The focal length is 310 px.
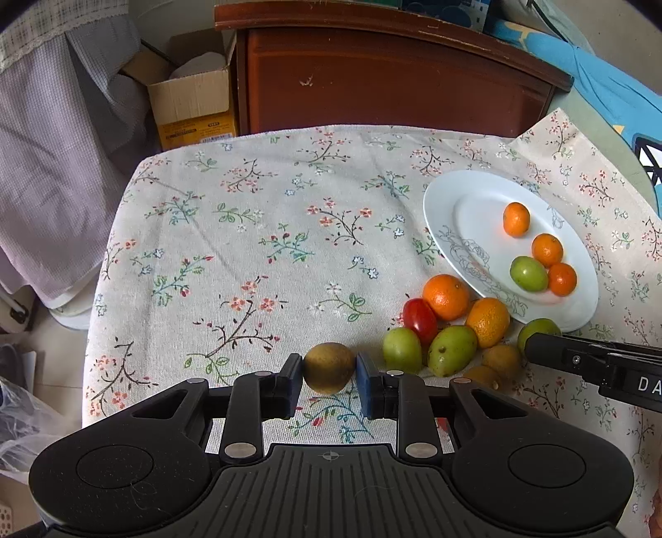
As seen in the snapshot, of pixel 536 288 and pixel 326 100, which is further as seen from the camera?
pixel 326 100

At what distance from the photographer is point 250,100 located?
294 millimetres

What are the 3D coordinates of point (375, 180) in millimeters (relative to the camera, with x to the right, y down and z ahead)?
(43, -105, 295)

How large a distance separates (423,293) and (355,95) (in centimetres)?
25.1

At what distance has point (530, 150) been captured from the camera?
0.379 meters

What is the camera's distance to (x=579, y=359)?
123mm

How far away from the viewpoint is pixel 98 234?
1.275ft

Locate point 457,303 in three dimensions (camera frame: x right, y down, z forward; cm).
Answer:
(8.2, 1.1, 19.2)

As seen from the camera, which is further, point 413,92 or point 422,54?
point 413,92

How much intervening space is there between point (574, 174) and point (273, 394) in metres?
0.483

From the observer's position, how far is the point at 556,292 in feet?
0.725

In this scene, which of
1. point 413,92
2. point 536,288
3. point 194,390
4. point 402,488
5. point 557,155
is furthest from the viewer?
point 557,155

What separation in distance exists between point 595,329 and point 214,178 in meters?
0.400

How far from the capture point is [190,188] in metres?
0.267

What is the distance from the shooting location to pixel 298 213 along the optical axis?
25.8 centimetres

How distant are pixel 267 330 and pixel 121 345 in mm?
102

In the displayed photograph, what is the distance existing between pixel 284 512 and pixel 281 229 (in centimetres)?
22.2

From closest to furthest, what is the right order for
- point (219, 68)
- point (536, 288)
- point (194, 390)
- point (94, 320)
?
point (194, 390)
point (94, 320)
point (536, 288)
point (219, 68)

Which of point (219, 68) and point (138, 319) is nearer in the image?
point (138, 319)

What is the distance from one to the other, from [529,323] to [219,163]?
1.046ft

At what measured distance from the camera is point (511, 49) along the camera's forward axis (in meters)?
0.250

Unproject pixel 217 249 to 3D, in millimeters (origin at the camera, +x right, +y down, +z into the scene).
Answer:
(-89, -28, 227)

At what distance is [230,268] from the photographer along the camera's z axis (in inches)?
8.52
